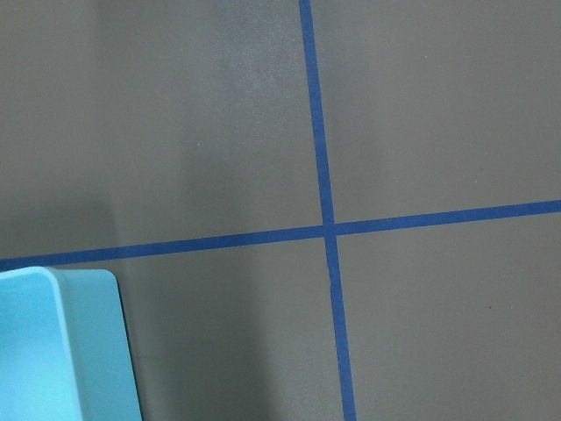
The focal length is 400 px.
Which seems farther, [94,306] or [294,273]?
[294,273]

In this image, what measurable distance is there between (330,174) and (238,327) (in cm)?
15.0

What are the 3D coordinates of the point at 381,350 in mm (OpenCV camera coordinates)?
(84, 117, 335)

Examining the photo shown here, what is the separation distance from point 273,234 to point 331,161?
0.078 metres

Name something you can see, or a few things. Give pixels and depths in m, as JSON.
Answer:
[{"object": "light blue bin", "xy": [53, 352], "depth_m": 0.341}]

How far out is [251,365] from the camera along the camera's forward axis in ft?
1.112

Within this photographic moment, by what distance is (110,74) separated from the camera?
351 mm

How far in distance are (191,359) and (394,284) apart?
0.181 meters

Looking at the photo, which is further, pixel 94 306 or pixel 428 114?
pixel 428 114

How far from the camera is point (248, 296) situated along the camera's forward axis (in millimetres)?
341

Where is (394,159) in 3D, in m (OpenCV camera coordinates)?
(0.095, -0.042, 0.339)

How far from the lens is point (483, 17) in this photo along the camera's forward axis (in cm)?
33.9

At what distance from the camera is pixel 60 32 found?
1.163 ft

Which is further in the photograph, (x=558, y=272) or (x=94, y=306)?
(x=558, y=272)

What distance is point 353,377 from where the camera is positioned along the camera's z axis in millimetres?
335

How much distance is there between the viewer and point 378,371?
13.17 inches

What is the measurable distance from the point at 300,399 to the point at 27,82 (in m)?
0.361

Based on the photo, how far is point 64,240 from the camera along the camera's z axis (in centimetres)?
34.9
